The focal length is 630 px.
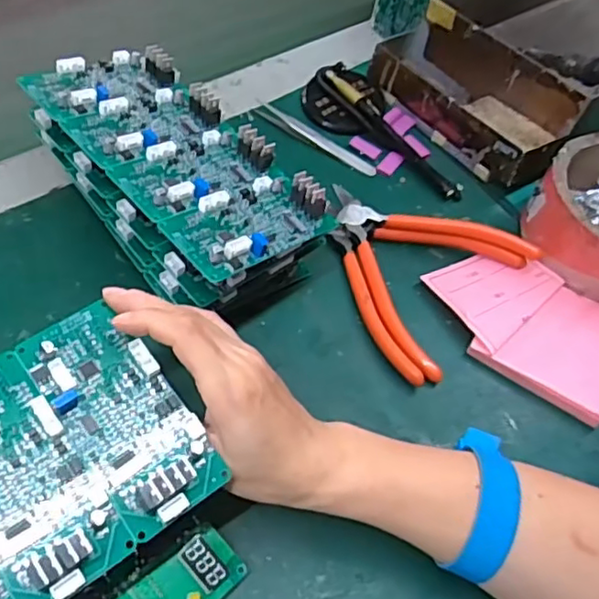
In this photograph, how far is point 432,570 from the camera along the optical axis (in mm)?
329

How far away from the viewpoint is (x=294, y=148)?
0.499 meters

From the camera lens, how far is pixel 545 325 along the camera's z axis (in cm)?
42.3

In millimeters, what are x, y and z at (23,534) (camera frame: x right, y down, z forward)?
(-113, 96, 247)

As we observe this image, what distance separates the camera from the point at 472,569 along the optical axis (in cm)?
30.4

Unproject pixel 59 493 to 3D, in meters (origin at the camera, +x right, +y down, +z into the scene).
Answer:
(-0.102, 0.082, 0.257)

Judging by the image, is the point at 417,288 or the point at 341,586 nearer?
the point at 341,586

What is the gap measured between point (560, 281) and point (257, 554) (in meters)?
0.272

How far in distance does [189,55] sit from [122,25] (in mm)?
77

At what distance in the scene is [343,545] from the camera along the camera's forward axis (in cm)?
33.6

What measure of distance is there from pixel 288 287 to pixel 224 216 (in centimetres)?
8.5

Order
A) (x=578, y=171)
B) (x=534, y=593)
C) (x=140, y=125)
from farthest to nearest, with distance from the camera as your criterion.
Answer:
(x=578, y=171), (x=140, y=125), (x=534, y=593)

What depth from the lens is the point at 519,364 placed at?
407mm

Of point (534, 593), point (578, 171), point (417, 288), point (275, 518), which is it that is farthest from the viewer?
point (578, 171)

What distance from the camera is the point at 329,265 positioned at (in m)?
0.436

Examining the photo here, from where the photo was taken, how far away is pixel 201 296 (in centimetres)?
35.2

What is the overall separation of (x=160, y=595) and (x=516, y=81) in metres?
0.431

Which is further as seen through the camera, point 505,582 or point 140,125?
point 140,125

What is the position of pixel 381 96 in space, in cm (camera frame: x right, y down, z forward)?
(6.7, -16.9, 53.5)

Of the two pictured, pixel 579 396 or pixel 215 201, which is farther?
pixel 579 396

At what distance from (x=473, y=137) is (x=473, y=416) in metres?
0.217

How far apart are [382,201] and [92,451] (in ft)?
0.998

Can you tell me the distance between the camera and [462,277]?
440mm
